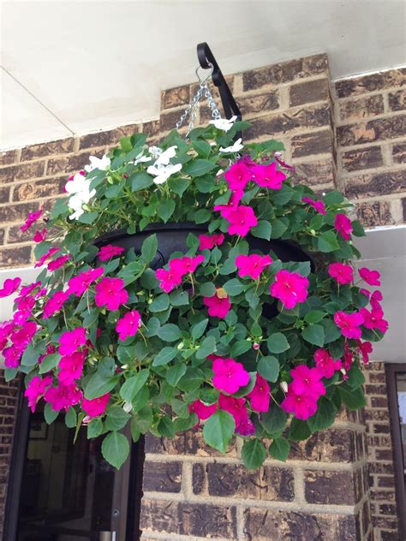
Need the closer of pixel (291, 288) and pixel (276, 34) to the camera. pixel (291, 288)
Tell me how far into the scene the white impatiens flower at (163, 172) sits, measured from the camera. 44.7 inches
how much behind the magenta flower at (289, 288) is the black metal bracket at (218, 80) 19.1 inches
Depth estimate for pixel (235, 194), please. 43.3 inches
